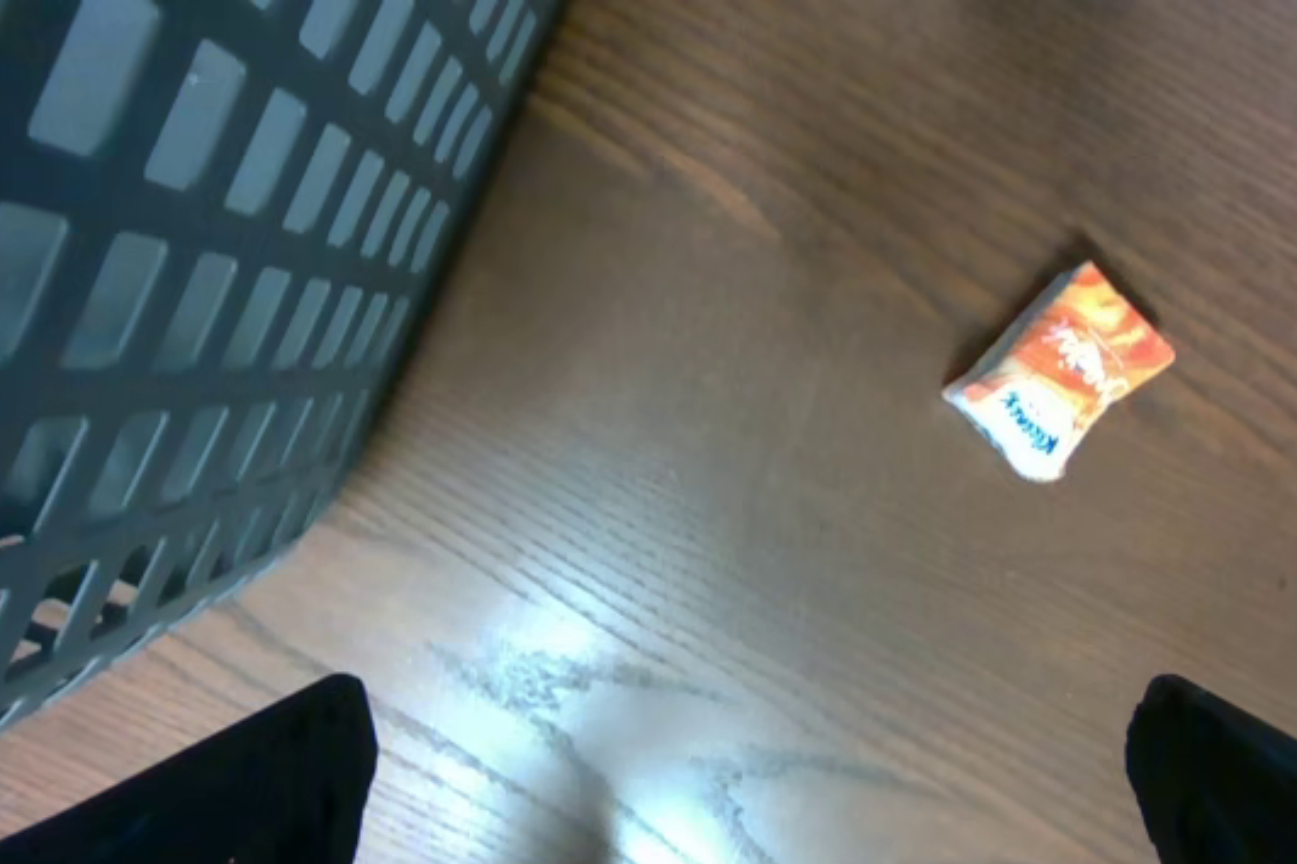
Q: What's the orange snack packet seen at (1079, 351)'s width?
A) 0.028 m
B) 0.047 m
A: B
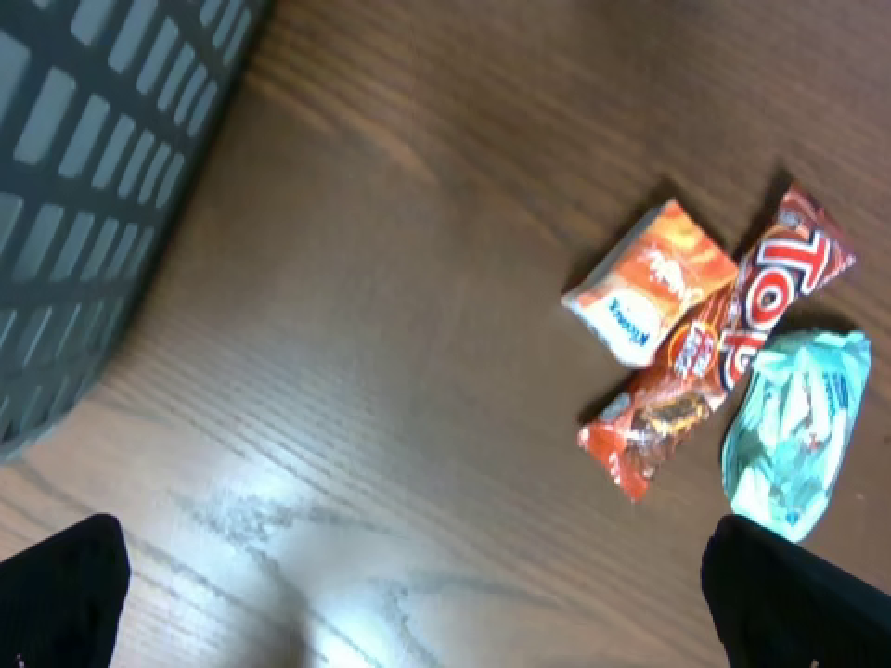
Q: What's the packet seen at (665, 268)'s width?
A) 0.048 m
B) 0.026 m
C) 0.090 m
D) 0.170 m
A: A
